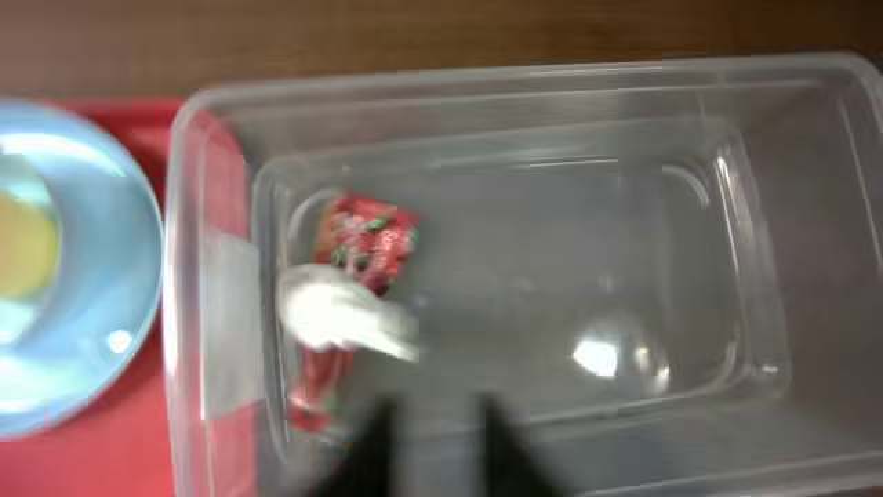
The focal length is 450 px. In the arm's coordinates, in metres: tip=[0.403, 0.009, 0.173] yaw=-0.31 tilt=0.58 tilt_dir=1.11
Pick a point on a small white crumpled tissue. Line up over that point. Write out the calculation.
Small white crumpled tissue: at (338, 311)
Spot straight below the gripper: (409, 348)
Gap right in the image ≈ -0.039 m
Gap up in the image ≈ 0.022 m
Image right, in the arm's axes = (cos(yaw), sin(yaw)) = (cos(-0.31), sin(-0.31)) = (0.952, -0.305)
Image up, in the arm's axes = (-sin(yaw), cos(yaw)) = (0.305, 0.952)
Move = gap right * image right + gap up * image up = -0.039 * (0.952, -0.305) + 0.022 * (0.305, 0.952) = (-0.030, 0.033) m
Goal = tip + move = (0.403, 0.009) + (-0.030, 0.033) = (0.373, 0.042) m
Length of the move = sqrt((-0.030)^2 + 0.033^2) = 0.045 m
Already lined up (within 0.02 m)? 0.045 >= 0.02, so no
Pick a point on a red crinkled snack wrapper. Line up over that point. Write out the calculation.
Red crinkled snack wrapper: at (362, 238)
Spot straight below the gripper: (409, 348)
Gap right in the image ≈ -0.029 m
Gap up in the image ≈ 0.064 m
Image right, in the arm's axes = (cos(yaw), sin(yaw)) = (cos(-0.31), sin(-0.31)) = (0.952, -0.305)
Image up, in the arm's axes = (-sin(yaw), cos(yaw)) = (0.305, 0.952)
Move = gap right * image right + gap up * image up = -0.029 * (0.952, -0.305) + 0.064 * (0.305, 0.952) = (-0.008, 0.070) m
Goal = tip + move = (0.403, 0.009) + (-0.008, 0.070) = (0.395, 0.079) m
Length of the move = sqrt((-0.008)^2 + 0.070^2) = 0.070 m
Already lined up (within 0.02 m)? 0.070 >= 0.02, so no
